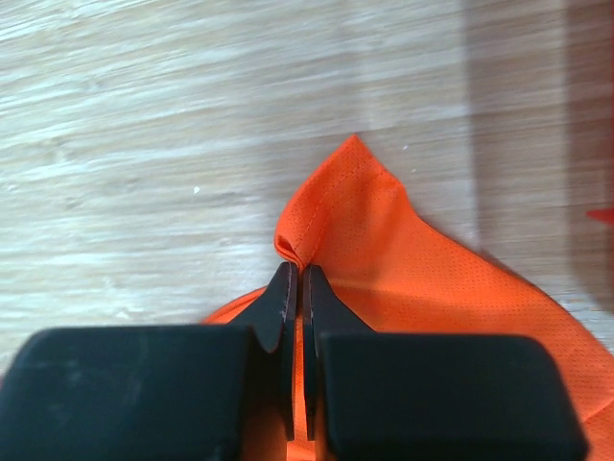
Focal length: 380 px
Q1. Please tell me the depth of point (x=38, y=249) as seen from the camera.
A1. Its depth is about 18.5 centimetres.

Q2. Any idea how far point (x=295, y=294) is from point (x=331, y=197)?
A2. About 4.4 centimetres apart.

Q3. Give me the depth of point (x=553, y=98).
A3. 11.9 centimetres or so.

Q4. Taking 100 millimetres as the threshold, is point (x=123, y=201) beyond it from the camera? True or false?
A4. true

